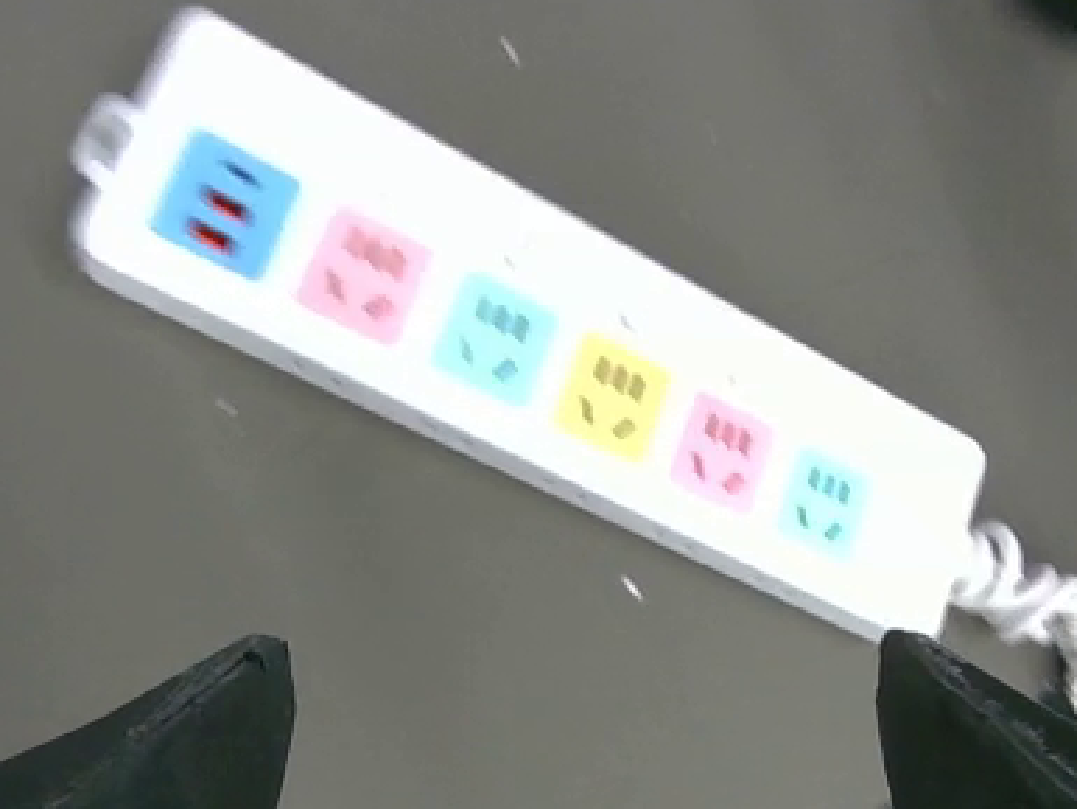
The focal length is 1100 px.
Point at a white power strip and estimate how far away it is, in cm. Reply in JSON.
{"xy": [264, 208], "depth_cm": 30.2}
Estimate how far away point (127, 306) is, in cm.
31.5
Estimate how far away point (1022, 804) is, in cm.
9.7
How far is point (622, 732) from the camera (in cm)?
36.5
